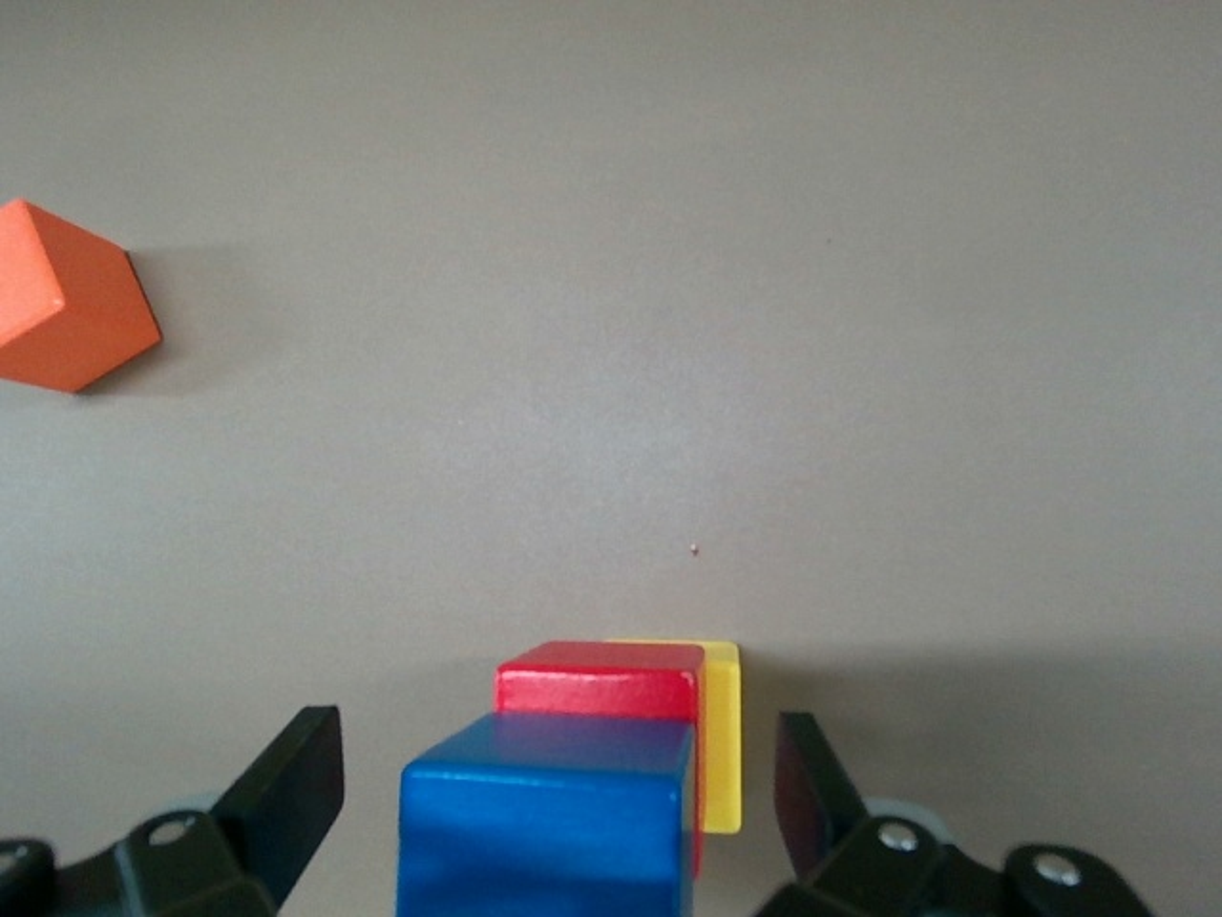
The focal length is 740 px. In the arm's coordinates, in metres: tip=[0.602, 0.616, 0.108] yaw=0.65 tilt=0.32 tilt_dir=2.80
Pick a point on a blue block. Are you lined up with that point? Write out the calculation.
Blue block: pixel (537, 812)
Where the gripper would land: (567, 730)
Offset right in the image: about 0.005 m (measured parallel to the ground, though from here the point appears left of the landing spot)
Offset up in the image: about -0.005 m
Image right, in the arm's axes = (cos(yaw), sin(yaw)) = (cos(0.65), sin(0.65)) = (0.796, 0.605)
Image up, in the arm's axes = (-sin(yaw), cos(yaw)) = (-0.605, 0.796)
Move = offset right * image right + offset up * image up = 0.005 * (0.796, 0.605) + (-0.005) * (-0.605, 0.796) = (0.007, -0.001) m
New position = tip + move = (0.602, 0.616) + (0.007, -0.001) = (0.609, 0.615) m
Distance to move = sqrt(0.007^2 + (-0.001)^2) = 0.007 m
Lined up (within 0.02 m)? 0.007 < 0.02, so yes
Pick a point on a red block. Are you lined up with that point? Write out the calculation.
Red block: pixel (566, 677)
Where the gripper would land: (567, 730)
Offset right in the image: about -0.003 m
Offset up in the image: about 0.010 m
Image right, in the arm's axes = (cos(yaw), sin(yaw)) = (cos(0.65), sin(0.65)) = (0.796, 0.605)
Image up, in the arm's axes = (-sin(yaw), cos(yaw)) = (-0.605, 0.796)
Move = offset right * image right + offset up * image up = -0.003 * (0.796, 0.605) + 0.010 * (-0.605, 0.796) = (-0.008, 0.006) m
New position = tip + move = (0.602, 0.616) + (-0.008, 0.006) = (0.594, 0.622) m
Distance to move = sqrt((-0.008)^2 + 0.006^2) = 0.010 m
Lined up (within 0.02 m)? 0.010 < 0.02, so yes
